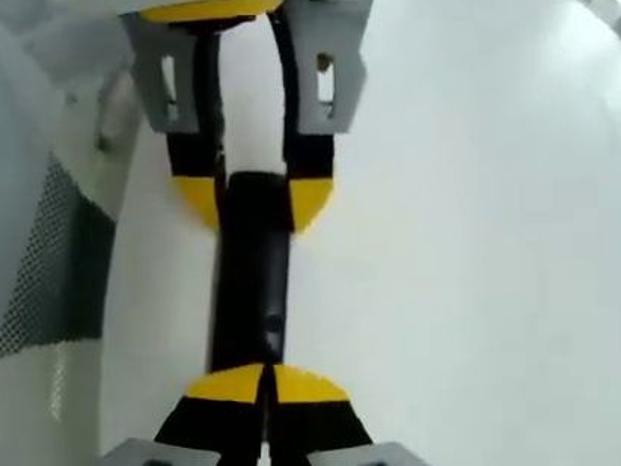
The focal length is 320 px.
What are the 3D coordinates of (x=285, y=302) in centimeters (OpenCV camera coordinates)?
(-1.3, 3.8, 17.0)

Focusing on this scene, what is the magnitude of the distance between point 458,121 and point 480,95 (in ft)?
0.164

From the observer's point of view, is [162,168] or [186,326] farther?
[162,168]

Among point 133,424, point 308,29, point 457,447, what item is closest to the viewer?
point 308,29

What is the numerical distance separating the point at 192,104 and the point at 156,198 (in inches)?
3.46

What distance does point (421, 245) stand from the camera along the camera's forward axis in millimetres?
199

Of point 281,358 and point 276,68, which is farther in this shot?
point 276,68

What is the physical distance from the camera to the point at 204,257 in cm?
17.8

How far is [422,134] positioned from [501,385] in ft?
0.638

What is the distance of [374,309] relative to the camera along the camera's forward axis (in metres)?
0.185

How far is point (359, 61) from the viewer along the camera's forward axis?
105 millimetres

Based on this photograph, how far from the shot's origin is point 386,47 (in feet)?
0.795

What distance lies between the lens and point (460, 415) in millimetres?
175

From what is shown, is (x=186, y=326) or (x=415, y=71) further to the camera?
(x=415, y=71)

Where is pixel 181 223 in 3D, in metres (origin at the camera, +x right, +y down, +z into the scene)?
(-0.077, -0.005, 0.181)

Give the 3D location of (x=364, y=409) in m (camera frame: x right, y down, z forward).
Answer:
(0.035, 0.106, 0.170)

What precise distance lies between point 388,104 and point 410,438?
23.4 cm

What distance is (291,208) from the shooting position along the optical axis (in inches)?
6.30

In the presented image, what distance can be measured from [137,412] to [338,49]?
0.698 ft

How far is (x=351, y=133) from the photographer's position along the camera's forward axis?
0.213m

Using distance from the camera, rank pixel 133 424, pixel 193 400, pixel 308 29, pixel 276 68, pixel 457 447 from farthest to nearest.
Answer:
1. pixel 276 68
2. pixel 457 447
3. pixel 133 424
4. pixel 308 29
5. pixel 193 400

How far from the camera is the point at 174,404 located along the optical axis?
15.4 cm

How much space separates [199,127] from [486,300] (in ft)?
0.680
